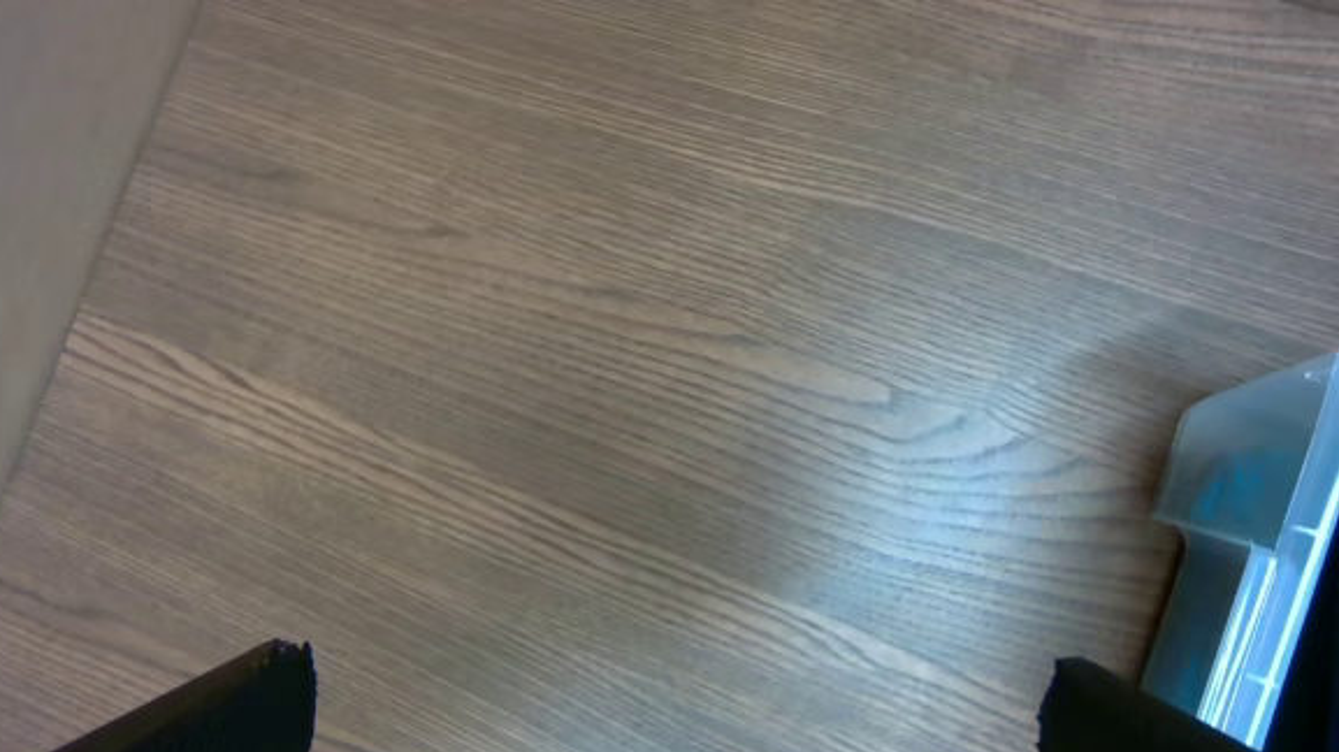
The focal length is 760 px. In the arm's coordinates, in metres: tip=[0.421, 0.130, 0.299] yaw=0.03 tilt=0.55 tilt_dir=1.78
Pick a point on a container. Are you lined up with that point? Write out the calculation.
Container: pixel (1265, 449)
Going straight down, the gripper lands at: (736, 535)
Error right in the image ≈ 0.204 m
Error up in the image ≈ 0.042 m
Image right, in the arm's axes = (cos(yaw), sin(yaw)) = (cos(0.03), sin(0.03)) = (1.000, 0.030)
Image up, in the arm's axes = (-sin(yaw), cos(yaw)) = (-0.030, 1.000)
Move = error right × image right + error up × image up = 0.204 × (1.000, 0.030) + 0.042 × (-0.030, 1.000) = (0.203, 0.048) m
Target = tip + move = (0.421, 0.130) + (0.203, 0.048) = (0.624, 0.178) m
Distance to move = √(0.203² + 0.048²) = 0.209 m
Lined up (within 0.02 m)? 0.209 ≥ 0.02, so no
